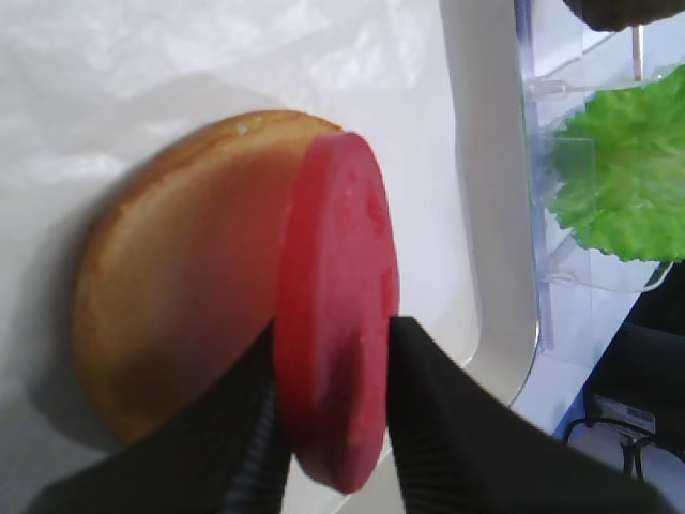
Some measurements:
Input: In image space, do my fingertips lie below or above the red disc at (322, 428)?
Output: Above.
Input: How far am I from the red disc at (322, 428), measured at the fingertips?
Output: Around 3.5 centimeters.
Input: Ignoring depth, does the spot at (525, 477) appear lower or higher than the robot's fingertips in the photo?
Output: Lower.
